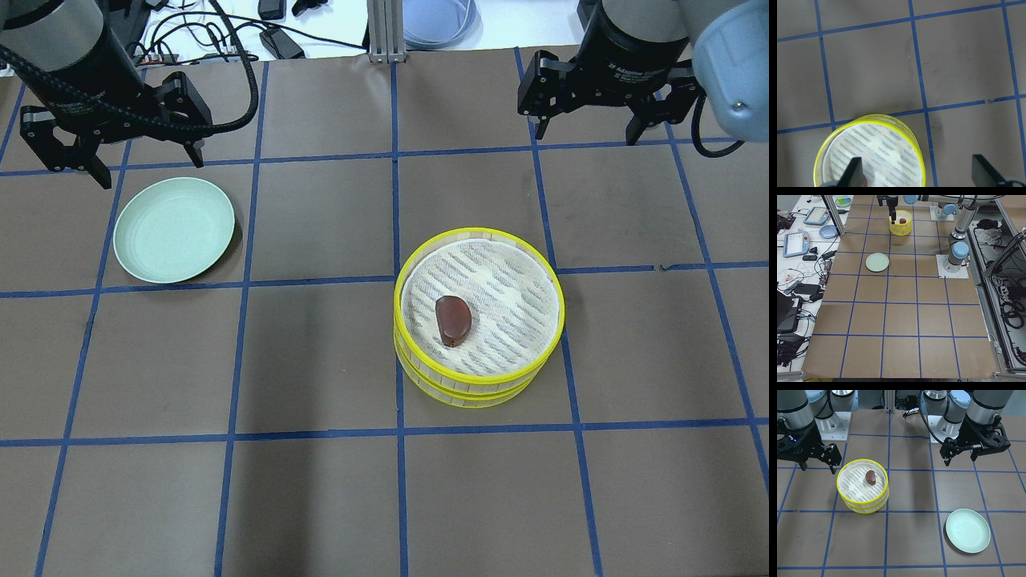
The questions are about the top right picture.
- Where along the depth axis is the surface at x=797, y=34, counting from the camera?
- 47.1 cm
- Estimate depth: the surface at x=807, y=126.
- 47.4 cm
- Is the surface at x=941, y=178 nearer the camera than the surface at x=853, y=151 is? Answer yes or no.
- no
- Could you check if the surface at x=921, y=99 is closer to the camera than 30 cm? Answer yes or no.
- no
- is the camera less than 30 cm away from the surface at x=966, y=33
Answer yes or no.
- no
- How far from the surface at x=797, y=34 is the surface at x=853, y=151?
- 33.8 cm
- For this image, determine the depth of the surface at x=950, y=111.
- 46.7 cm
